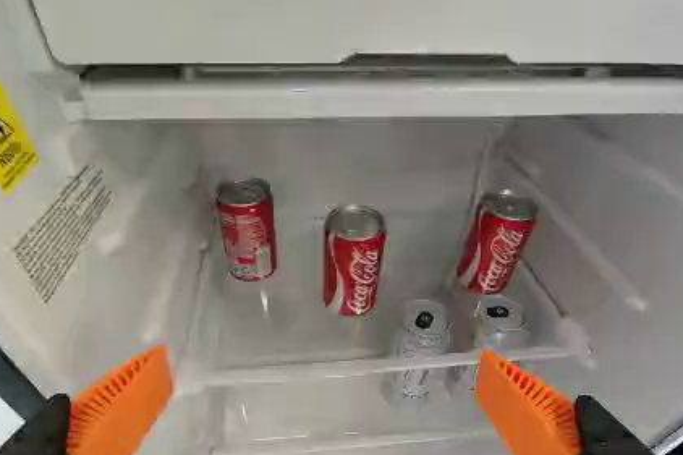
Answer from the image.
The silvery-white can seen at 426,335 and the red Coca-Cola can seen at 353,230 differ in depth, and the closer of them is the red Coca-Cola can.
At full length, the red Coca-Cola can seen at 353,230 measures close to eleven centimetres.
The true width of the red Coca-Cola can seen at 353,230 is five centimetres.
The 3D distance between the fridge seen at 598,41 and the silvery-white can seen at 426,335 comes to twenty-nine centimetres.
